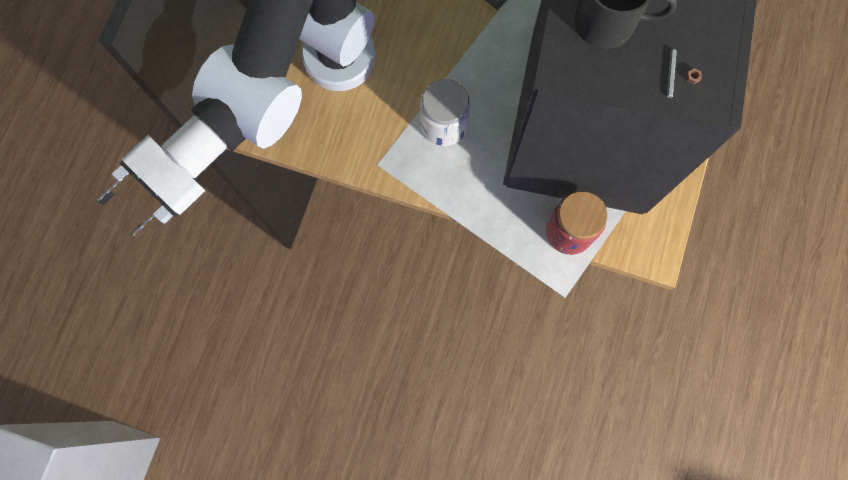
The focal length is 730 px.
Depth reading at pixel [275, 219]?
1.99 m, roughly.
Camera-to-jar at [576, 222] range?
Depth: 1.18 m.
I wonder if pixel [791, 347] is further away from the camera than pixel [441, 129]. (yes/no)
Yes.
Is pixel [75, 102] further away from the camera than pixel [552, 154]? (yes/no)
Yes.
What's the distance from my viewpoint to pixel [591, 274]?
The camera is 2.22 m from pixel [591, 274].
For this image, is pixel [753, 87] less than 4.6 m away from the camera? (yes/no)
Yes.
